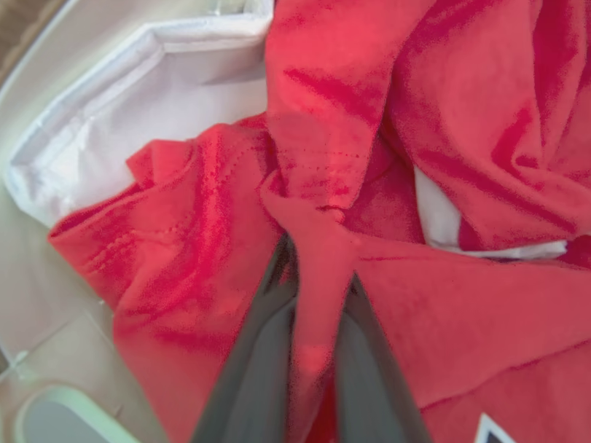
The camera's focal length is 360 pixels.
viewer distance to pixel (22, 423) (cm):
8.3
pixel (468, 213) distance from lens (cm):
10.7
camera range to pixel (33, 210) (cm):
9.4
distance between pixel (256, 78) and pixel (532, 103) (cm):
9.1
farther one between pixel (256, 78) and pixel (532, 103):
pixel (256, 78)
pixel (165, 13) distance from viewpoint (cm):
9.9
pixel (113, 438) camera distance (cm):
9.8
